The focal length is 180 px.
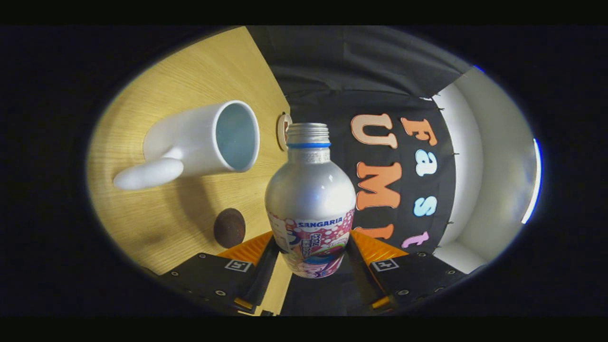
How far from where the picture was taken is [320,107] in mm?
1035

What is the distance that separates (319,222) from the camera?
0.088 m

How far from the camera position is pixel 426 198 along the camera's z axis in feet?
3.061

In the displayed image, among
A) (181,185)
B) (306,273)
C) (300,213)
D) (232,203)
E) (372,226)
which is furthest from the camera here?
(372,226)

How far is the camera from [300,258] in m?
0.104

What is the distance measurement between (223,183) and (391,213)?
92.9 cm

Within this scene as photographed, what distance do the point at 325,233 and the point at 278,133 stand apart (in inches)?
25.40

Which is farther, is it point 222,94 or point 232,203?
point 232,203

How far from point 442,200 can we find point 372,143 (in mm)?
771

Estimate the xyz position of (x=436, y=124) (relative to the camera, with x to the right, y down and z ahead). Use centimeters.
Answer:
(103.5, -60.8, 102.3)

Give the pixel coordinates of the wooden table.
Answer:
(200, 85)

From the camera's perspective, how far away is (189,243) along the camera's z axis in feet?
0.454

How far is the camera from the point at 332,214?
0.292ft

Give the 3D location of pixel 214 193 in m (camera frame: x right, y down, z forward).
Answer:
(-0.156, 0.032, 0.232)

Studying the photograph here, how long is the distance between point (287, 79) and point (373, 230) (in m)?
1.430

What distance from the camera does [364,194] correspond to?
91.8cm

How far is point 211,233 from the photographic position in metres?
0.197

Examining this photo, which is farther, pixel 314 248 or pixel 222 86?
pixel 222 86
